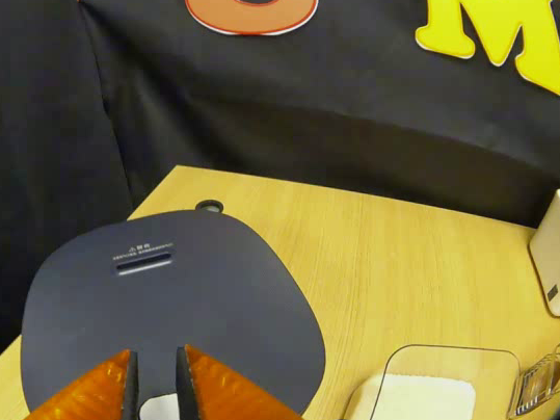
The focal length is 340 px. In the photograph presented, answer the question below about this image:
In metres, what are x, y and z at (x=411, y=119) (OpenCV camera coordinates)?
(0.246, -0.173, 0.534)

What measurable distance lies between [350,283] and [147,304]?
1.114 feet

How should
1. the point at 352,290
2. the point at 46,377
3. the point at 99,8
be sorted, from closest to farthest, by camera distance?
1. the point at 46,377
2. the point at 352,290
3. the point at 99,8

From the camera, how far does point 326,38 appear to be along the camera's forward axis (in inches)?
19.34

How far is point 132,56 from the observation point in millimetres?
595

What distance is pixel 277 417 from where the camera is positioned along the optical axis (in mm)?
82

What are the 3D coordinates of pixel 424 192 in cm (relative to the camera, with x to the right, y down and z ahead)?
(30.6, -3.9, 64.0)

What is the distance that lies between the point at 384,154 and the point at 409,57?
0.688 ft

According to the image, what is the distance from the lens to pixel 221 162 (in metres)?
0.71

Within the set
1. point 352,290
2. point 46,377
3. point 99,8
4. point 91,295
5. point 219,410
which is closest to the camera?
point 219,410

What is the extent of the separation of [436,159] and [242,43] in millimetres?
424

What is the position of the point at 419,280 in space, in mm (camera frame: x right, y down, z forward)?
(228, 117, 481)

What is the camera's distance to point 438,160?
57.2cm

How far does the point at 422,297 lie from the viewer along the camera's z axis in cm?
45.0

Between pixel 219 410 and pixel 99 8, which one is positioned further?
pixel 99 8

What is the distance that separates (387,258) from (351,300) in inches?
4.59

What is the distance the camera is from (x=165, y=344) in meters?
0.18

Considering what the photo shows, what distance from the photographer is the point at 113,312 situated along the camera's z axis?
0.19 m

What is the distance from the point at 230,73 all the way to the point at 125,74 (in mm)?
264

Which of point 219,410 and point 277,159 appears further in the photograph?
point 277,159

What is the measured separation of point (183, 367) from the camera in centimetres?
11.2

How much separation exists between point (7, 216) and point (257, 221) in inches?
26.15
